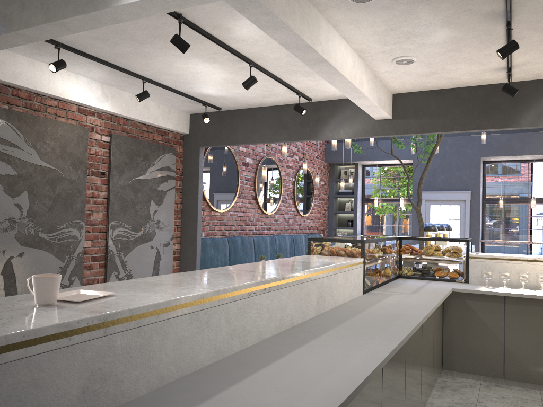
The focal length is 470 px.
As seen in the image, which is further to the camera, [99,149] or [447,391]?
[99,149]

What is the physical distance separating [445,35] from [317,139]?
2.41 m

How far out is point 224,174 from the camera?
315 inches

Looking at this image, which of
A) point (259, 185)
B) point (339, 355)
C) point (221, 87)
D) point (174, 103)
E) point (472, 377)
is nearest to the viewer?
point (339, 355)

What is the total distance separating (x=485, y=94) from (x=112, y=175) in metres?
4.41

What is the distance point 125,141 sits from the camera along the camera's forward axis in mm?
5923

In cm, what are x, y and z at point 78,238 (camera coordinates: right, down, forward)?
(-218, 35, 529)

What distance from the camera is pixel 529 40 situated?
12.9ft

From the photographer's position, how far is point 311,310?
9.46 feet

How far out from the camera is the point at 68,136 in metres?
5.16

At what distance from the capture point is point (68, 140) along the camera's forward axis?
5167mm

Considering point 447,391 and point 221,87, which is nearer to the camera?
point 447,391

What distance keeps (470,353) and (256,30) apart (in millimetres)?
3491

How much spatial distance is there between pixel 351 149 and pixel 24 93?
297 inches

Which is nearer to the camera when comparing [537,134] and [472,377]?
[472,377]

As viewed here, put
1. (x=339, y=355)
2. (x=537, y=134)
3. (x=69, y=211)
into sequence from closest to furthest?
1. (x=339, y=355)
2. (x=69, y=211)
3. (x=537, y=134)

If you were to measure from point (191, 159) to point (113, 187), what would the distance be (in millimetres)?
1496

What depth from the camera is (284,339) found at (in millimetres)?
2352

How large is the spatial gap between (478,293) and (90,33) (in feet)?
13.6

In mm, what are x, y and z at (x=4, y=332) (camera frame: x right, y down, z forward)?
(-659, 308, 1160)

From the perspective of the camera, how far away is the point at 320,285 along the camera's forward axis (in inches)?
119

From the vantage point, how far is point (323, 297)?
3.08 meters

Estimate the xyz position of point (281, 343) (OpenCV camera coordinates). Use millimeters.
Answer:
(50, 655, 2270)
